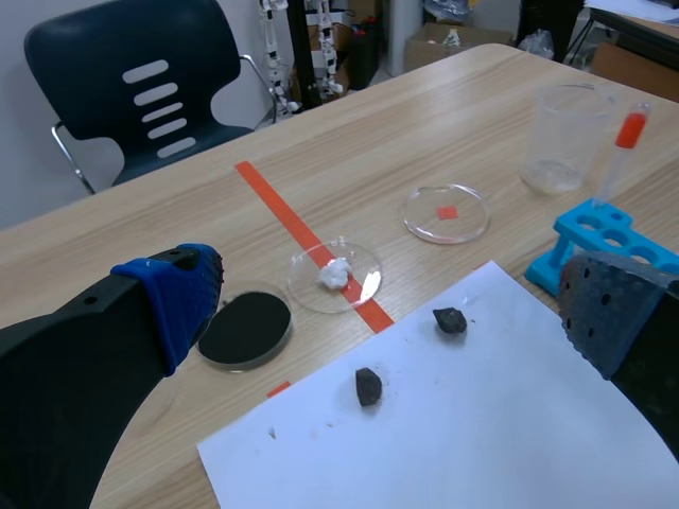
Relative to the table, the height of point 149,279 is twenty-four centimetres.
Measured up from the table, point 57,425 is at twenty-four centimetres.
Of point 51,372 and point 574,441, point 574,441 is lower.
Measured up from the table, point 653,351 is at twenty-three centimetres.
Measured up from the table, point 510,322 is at zero centimetres.
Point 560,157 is five centimetres above the table.
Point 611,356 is twenty-two centimetres above the table.
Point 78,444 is twenty-four centimetres above the table.
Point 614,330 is twenty-three centimetres above the table.
